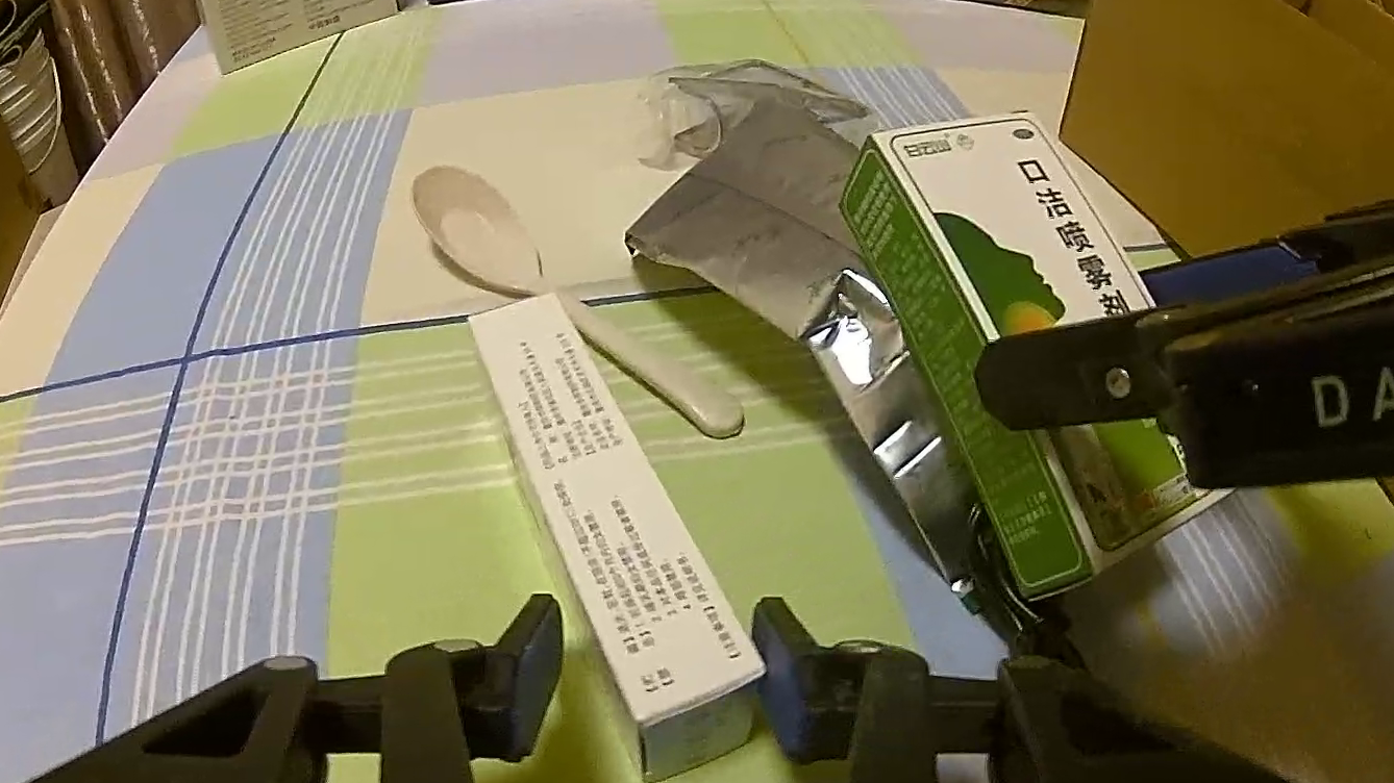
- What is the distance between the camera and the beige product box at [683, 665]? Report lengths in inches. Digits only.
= 5
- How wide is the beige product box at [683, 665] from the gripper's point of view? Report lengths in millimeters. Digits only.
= 24
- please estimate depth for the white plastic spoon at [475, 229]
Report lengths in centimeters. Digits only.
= 28
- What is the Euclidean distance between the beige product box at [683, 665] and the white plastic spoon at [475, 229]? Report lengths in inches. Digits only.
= 8
